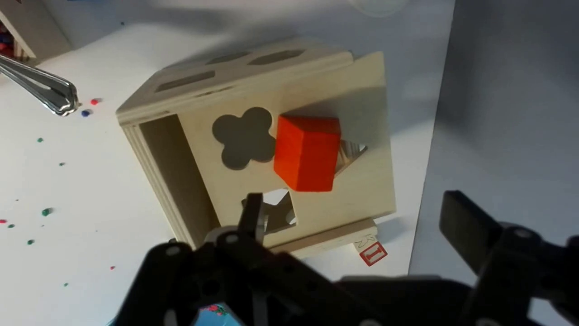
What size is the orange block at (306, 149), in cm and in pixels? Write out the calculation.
True span ~ 4.6 cm
Opposite edges: (303, 191), (310, 117)
Apparent span = sqrt((310 - 303)**2 + (191 - 117)**2) = 74 px
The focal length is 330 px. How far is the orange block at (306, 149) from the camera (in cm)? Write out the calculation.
Distance from the camera = focal length * true span / apparent span = 330 * 4.6 / 74 = 20.5 cm
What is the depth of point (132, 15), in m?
0.283
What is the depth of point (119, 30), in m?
0.285
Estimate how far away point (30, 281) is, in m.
0.369
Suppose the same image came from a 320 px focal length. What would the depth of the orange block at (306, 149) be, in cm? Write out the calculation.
Distance from the camera = focal length * true span / apparent span = 320 * 4.6 / 74 = 19.9 cm
